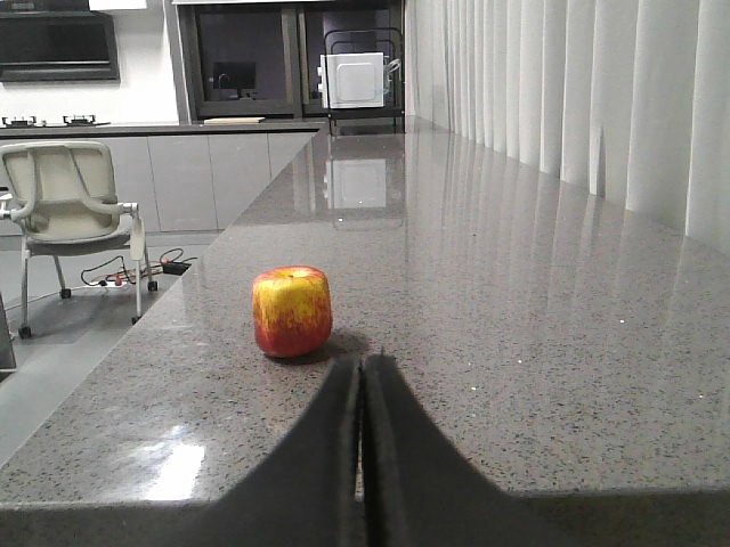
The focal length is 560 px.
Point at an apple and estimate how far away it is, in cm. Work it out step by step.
Position in the image: (292, 311)
Endpoints: (289, 266), (295, 355)
Size in the image = √((295 - 289)² + (355 - 266)²) = 89 px
Physical size ≈ 7.5 cm
Depth = focal length × physical size / size in the image = 560 × 7.5 / 89 = 47.2 cm
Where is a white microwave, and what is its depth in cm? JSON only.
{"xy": [354, 79], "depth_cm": 274.9}
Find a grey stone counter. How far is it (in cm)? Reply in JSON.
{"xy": [537, 343], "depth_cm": 46.6}
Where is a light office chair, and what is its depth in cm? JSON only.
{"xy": [67, 194], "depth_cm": 251.1}
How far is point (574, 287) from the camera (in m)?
0.597
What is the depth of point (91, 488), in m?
0.309
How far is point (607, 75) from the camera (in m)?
1.064
